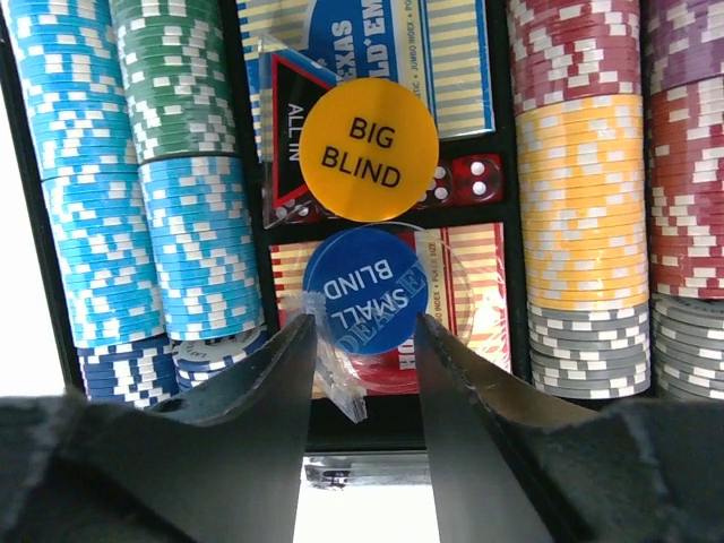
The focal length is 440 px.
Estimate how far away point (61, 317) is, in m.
0.189
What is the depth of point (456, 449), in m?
0.079
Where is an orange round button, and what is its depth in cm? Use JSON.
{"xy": [368, 141], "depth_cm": 15.1}
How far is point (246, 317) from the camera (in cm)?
17.2
